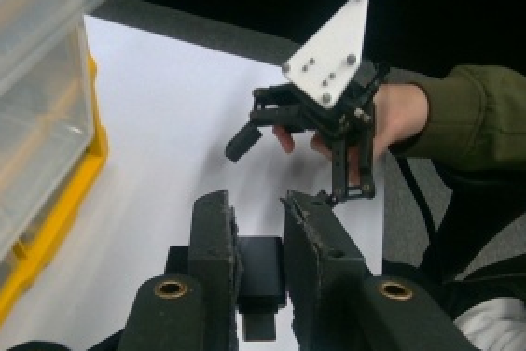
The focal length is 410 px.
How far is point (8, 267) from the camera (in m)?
0.315
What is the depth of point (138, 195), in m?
0.415
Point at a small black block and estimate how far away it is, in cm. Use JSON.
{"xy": [260, 273], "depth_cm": 9.0}
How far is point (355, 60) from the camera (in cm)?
28.8
